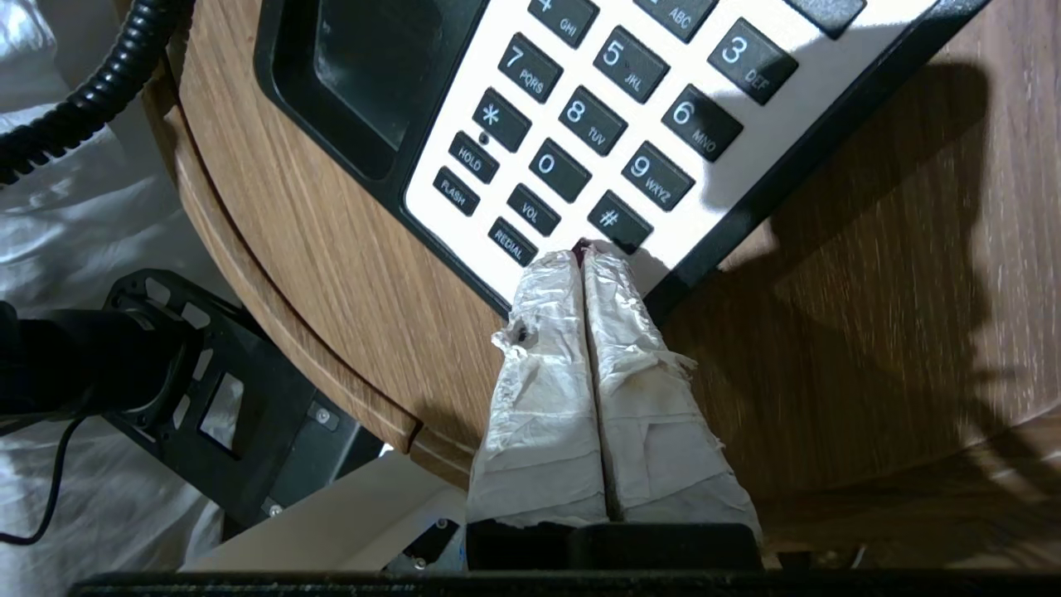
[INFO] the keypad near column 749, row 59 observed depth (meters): 0.10
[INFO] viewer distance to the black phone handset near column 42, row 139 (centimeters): 22
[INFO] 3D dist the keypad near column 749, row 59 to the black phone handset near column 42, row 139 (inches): 11
